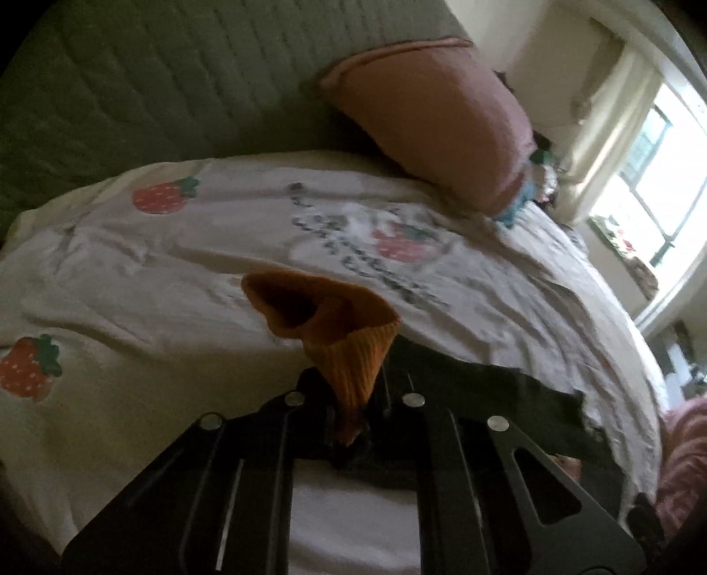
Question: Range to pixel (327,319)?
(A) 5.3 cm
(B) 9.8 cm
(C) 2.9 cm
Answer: (B) 9.8 cm

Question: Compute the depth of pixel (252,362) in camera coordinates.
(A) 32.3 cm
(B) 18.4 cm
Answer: (B) 18.4 cm

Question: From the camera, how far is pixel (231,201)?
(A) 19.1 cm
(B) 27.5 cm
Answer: (B) 27.5 cm

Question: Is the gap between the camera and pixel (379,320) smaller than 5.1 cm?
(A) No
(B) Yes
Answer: (A) No

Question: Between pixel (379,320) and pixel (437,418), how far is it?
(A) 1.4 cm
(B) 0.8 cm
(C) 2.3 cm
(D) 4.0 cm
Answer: (D) 4.0 cm

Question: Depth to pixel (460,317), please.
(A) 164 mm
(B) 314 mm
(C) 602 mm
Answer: (B) 314 mm

